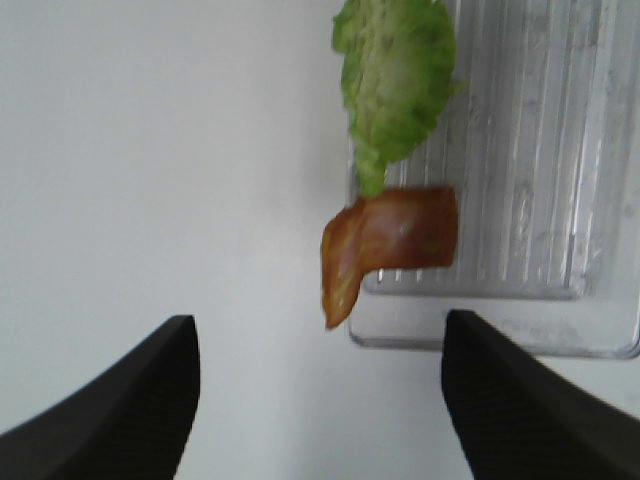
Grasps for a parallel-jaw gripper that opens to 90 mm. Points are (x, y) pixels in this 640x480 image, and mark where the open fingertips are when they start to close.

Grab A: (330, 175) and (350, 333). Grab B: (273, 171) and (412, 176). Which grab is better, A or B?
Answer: A

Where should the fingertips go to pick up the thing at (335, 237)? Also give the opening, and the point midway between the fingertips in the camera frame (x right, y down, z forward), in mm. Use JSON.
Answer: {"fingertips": [[300, 255], [378, 256]], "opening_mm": 34, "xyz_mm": [9, 17, 217]}

